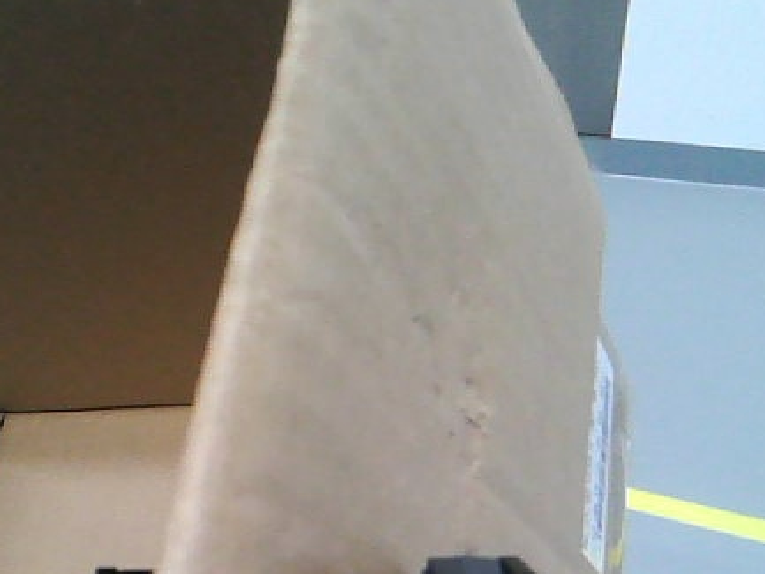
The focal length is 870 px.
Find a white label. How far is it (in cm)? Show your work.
Pixel: (601, 433)
Endpoints: (594, 565), (605, 348)
Size in pixels = √((605 − 594)² + (565 − 348)²) = 217 px
Actual size ≈ 5.7 cm
Distance = focal length × actual size / size in pixels = 870 × 5.7 / 217 = 22.9 cm
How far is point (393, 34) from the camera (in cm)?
11.8
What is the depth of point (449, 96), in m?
0.14
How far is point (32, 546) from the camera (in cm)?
38.1
